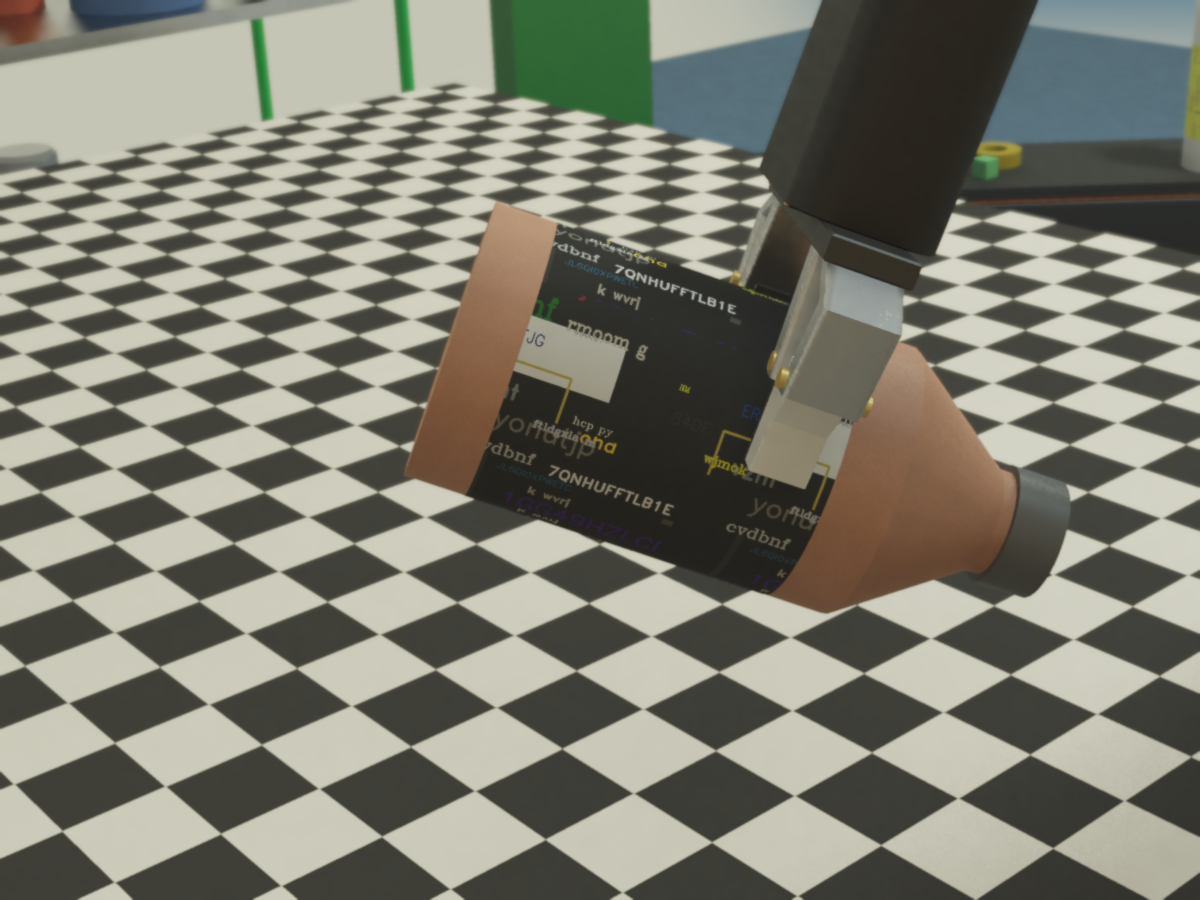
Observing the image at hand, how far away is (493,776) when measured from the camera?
0.51m

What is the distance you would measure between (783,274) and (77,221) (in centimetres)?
68.7

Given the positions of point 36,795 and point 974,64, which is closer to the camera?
point 974,64

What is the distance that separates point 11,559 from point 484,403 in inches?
12.25

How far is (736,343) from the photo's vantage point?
0.41 m

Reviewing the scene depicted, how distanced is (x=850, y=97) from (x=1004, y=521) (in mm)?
113

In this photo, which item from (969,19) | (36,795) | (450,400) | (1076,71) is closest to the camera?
(969,19)

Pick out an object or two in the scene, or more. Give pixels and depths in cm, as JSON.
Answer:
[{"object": "bottle", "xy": [668, 419], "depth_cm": 40.2}]

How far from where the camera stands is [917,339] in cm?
81.9

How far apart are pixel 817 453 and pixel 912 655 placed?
188 millimetres

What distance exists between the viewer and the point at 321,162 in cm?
115.6

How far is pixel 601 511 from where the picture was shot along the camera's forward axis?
415 mm

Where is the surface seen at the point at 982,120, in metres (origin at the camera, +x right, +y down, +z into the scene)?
(0.080, -0.069, 0.384)

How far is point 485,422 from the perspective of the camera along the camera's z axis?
402 millimetres

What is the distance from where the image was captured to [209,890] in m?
0.47

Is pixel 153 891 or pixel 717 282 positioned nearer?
pixel 717 282

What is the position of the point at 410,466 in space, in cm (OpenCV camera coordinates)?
(-4.3, 0.4, 41.7)

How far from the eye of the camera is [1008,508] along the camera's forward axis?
0.43 m
